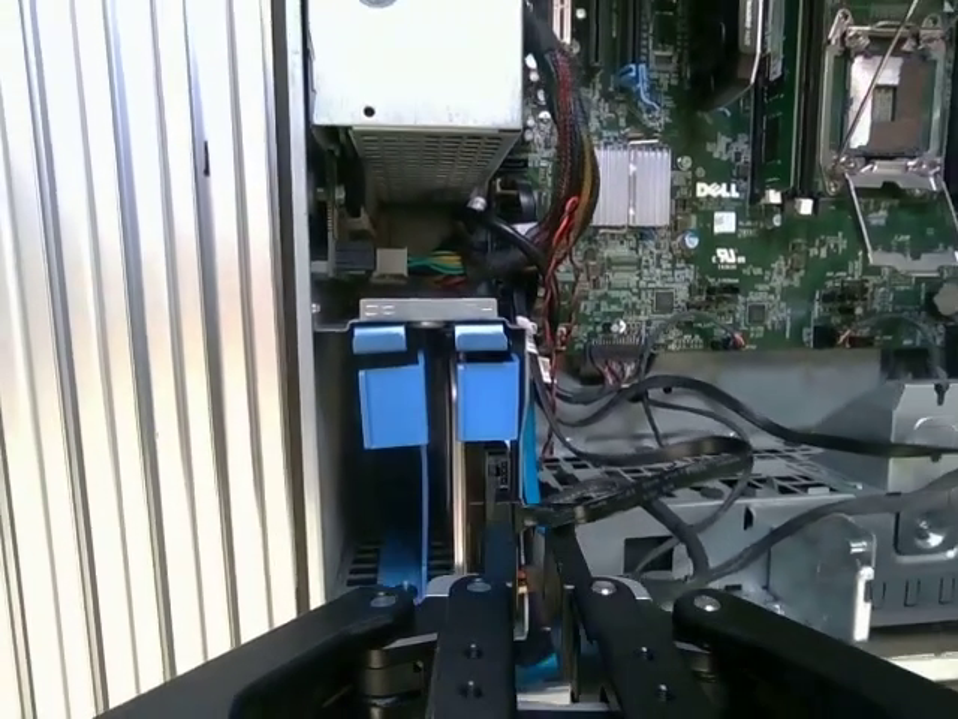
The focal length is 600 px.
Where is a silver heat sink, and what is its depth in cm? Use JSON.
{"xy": [632, 187], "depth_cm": 32.3}
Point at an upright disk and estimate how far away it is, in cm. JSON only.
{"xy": [487, 402], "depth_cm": 19.5}
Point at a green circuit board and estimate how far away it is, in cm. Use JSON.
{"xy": [779, 268], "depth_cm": 34.8}
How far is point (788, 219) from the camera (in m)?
0.344
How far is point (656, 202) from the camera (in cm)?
32.6
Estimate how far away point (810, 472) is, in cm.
30.9
